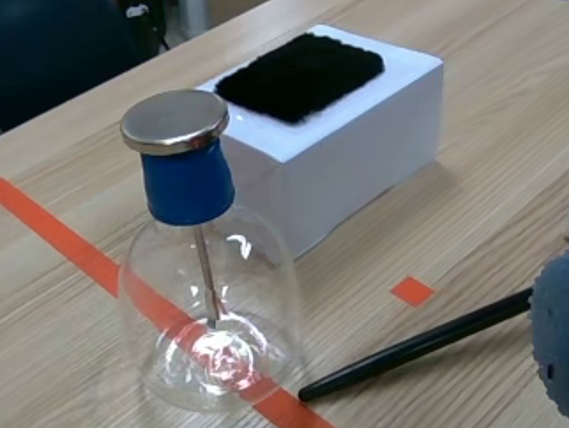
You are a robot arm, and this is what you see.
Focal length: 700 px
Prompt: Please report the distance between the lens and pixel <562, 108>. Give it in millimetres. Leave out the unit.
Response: 585

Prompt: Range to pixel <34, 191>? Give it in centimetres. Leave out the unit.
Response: 53.5

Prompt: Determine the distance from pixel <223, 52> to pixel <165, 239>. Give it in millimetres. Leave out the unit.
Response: 428

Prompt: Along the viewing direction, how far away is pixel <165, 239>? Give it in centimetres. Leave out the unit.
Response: 32.1

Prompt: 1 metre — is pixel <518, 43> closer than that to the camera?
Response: yes

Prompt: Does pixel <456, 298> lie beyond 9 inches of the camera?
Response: yes

